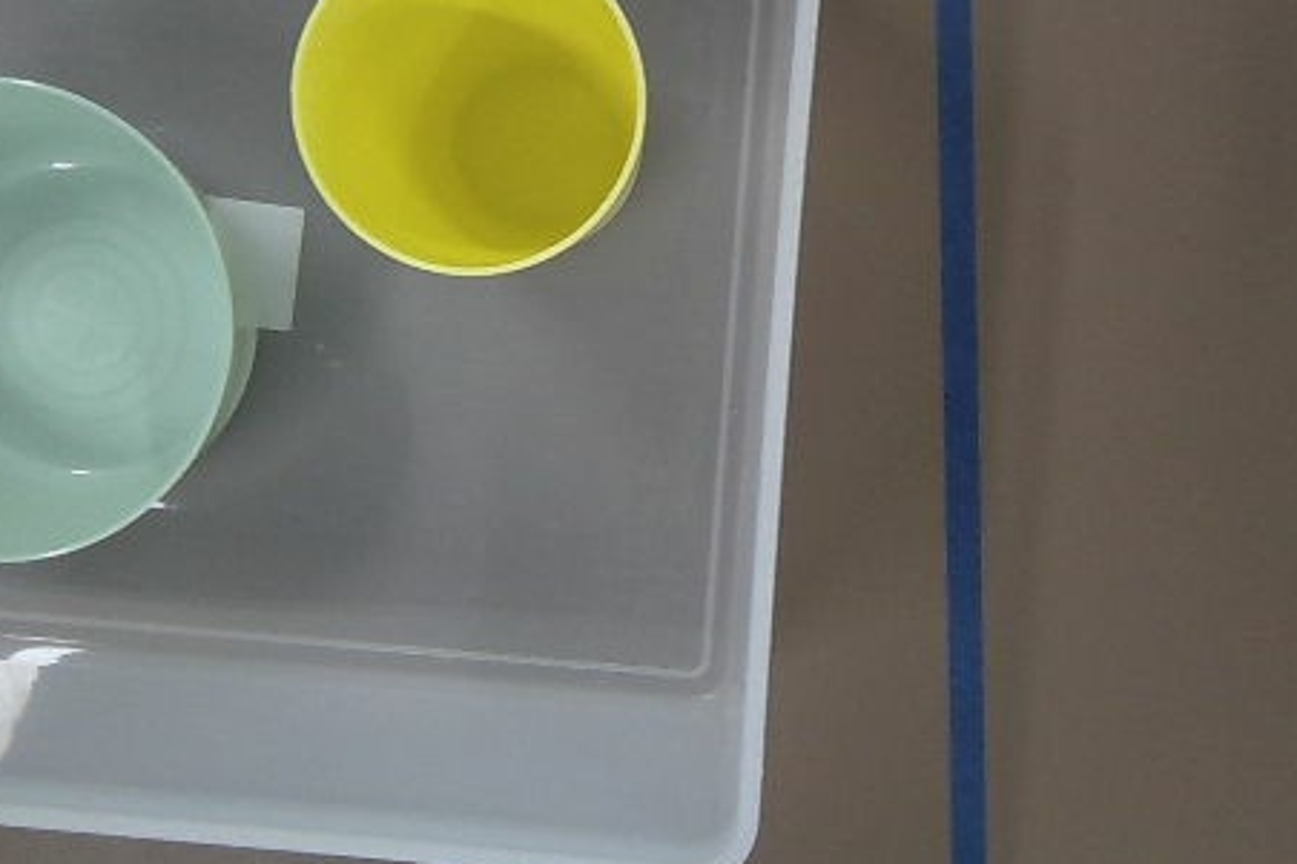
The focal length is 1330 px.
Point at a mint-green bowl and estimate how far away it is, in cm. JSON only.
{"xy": [53, 343], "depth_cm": 36.8}
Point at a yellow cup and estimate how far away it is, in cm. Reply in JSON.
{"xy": [469, 70], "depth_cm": 35.5}
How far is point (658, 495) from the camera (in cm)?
37.2
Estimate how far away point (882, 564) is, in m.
0.373
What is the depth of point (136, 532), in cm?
37.2
